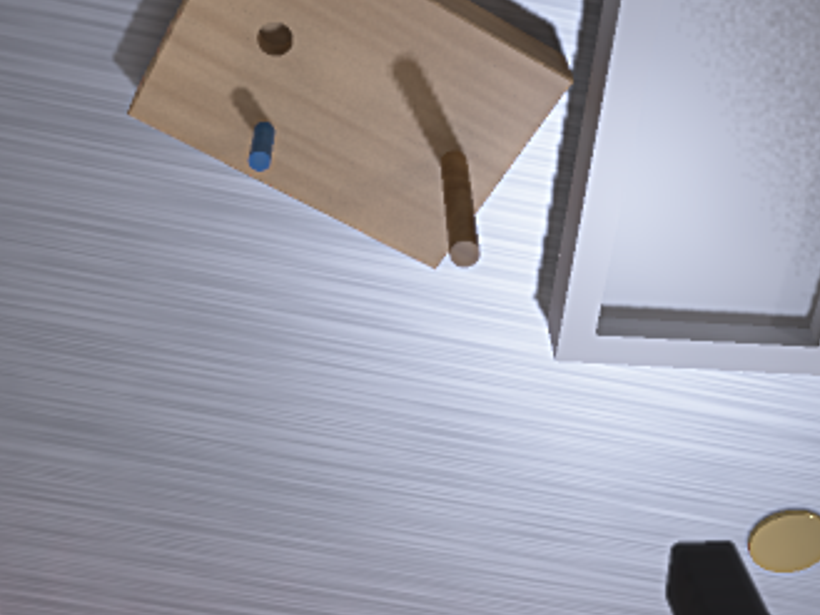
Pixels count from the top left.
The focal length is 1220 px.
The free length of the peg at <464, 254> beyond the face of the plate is 4 cm.
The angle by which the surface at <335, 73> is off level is 0 deg.
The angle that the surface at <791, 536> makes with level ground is 0 deg.
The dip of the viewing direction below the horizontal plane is 56 deg.
